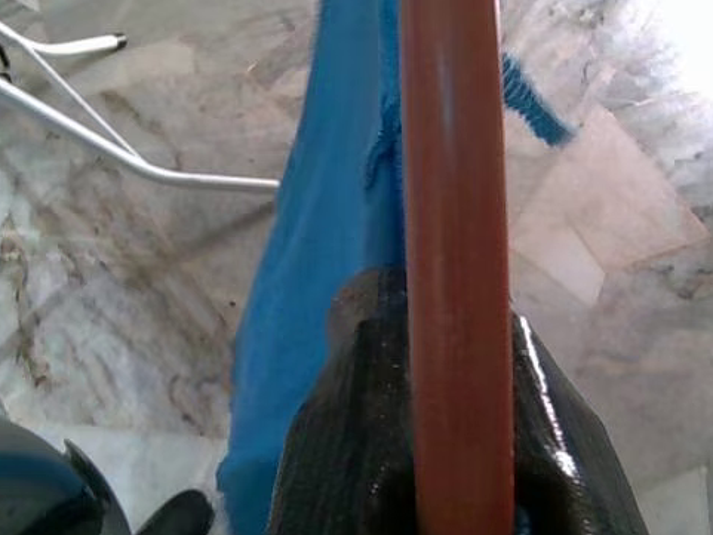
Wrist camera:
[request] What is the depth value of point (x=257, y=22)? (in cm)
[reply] approximately 128.5 centimeters
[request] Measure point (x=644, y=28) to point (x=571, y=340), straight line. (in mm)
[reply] approximately 786 millimeters
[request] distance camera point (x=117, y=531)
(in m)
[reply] approximately 0.494 meters
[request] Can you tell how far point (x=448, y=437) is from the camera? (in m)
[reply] approximately 0.054 meters
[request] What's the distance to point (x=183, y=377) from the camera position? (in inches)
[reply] approximately 33.6 inches
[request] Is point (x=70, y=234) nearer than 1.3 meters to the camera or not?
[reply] yes
